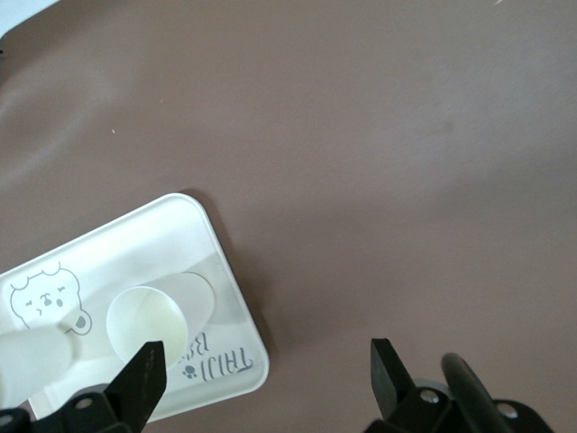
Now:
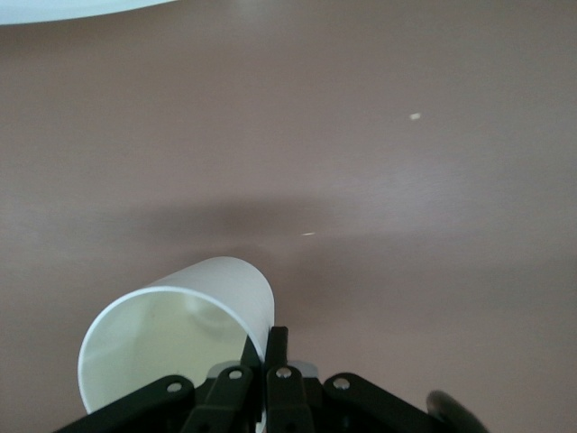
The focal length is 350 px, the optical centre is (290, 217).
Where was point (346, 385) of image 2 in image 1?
on the gripper
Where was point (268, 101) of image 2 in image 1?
out of view
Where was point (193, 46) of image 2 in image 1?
out of view
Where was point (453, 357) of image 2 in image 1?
out of view
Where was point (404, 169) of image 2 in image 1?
out of view
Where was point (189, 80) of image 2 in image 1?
out of view
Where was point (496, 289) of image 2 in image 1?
out of view
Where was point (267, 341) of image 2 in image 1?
on the gripper
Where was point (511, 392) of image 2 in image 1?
out of view
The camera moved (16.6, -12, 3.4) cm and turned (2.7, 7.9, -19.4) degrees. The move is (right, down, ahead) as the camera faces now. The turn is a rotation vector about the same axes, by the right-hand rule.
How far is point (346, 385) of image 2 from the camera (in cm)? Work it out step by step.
In image 1: it moves with the camera, so can't triangulate
Depth ≈ 10.7 cm
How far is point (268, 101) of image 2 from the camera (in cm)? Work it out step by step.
In image 1: out of view, so can't triangulate
Depth ≈ 28.7 cm
